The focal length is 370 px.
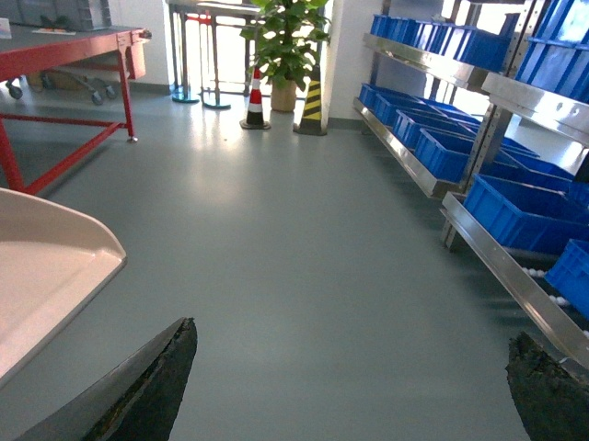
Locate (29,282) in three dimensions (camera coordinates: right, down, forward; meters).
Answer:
(-0.195, 0.039, 0.262)

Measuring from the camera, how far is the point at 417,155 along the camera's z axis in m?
2.188

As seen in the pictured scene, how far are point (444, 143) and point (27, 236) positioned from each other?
2.302 meters

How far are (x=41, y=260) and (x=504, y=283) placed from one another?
145.2cm

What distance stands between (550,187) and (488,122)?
0.716 meters

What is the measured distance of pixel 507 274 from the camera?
4.428 feet

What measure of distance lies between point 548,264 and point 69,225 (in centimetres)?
169.4

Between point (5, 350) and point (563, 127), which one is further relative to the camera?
point (563, 127)

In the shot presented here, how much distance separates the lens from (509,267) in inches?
53.13

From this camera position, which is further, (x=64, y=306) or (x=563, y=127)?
(x=563, y=127)

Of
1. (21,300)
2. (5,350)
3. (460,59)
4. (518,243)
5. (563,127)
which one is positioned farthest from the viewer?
(460,59)

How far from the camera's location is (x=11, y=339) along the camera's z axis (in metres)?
0.218

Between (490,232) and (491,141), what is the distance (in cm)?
47.7

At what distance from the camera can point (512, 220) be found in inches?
54.86

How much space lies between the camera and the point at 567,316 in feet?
3.634

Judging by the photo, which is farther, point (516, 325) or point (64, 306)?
point (516, 325)

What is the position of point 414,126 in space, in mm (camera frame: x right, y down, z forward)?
(709, -640, 2286)

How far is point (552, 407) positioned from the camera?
78mm

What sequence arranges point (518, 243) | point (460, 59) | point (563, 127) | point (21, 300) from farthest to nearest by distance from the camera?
point (460, 59) → point (518, 243) → point (563, 127) → point (21, 300)

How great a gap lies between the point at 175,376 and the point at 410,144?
242.3cm

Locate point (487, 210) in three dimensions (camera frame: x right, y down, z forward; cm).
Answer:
(78.2, -7.4, 153.4)

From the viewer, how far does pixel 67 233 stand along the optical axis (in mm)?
280

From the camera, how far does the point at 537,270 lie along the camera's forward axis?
1415 mm
